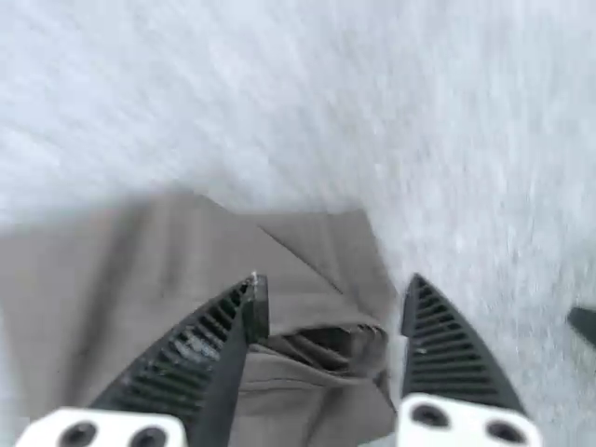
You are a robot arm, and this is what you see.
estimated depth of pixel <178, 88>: 8.4 inches
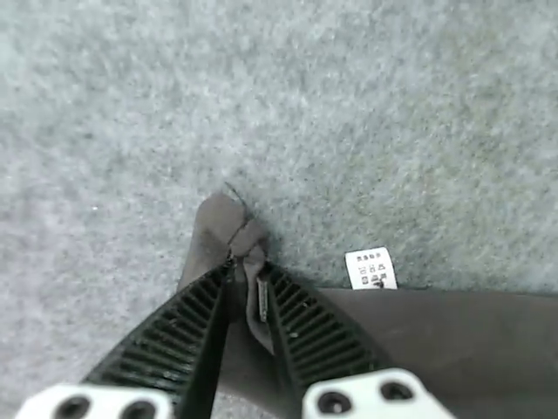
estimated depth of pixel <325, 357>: 3.4 inches
